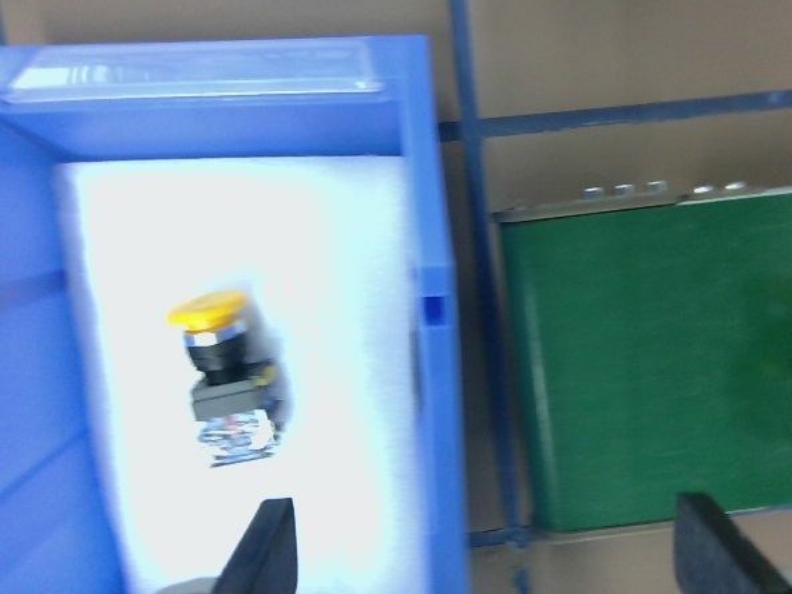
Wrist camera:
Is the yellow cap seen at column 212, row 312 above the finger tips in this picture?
yes

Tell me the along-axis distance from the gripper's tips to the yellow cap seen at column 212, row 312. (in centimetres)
12.6 cm

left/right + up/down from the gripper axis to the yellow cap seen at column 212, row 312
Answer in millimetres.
113 mm to the left, 33 mm up

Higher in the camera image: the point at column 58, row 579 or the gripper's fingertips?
the gripper's fingertips

